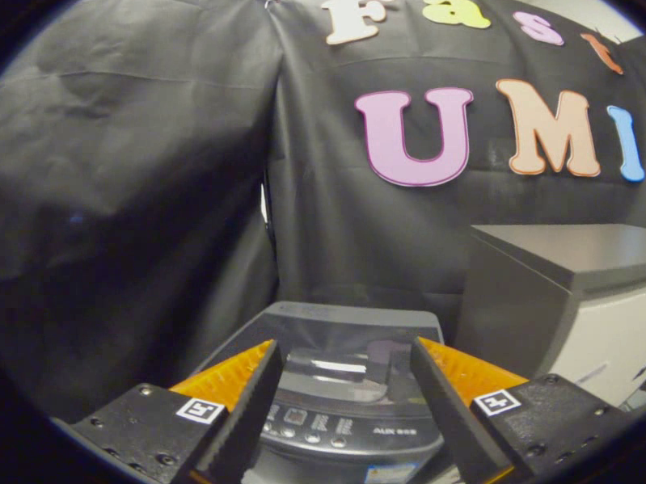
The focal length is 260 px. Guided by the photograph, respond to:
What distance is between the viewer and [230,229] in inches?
21.93

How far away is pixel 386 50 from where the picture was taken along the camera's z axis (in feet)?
1.600

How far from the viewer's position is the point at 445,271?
55.1 centimetres

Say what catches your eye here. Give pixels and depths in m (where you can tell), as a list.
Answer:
- grey top-loading washing machine [341,418]
- lid [341,329]: 0.464 m

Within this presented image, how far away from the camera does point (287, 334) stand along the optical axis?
0.469m

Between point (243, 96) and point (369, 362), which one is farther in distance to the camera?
point (243, 96)

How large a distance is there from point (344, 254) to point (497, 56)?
0.741 metres

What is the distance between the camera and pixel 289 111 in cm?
57.0

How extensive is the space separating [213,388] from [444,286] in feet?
1.871

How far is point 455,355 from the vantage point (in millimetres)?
110

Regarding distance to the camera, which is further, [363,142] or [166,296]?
[363,142]

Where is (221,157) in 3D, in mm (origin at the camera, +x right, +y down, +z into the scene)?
(-213, -195, 493)

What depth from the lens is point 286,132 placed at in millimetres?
576

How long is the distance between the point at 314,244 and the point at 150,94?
1.688 ft

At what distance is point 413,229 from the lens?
558mm

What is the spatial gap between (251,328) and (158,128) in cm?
45.3

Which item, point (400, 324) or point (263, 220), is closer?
point (400, 324)

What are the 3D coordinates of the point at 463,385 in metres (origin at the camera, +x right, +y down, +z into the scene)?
(0.056, 0.070, 0.084)
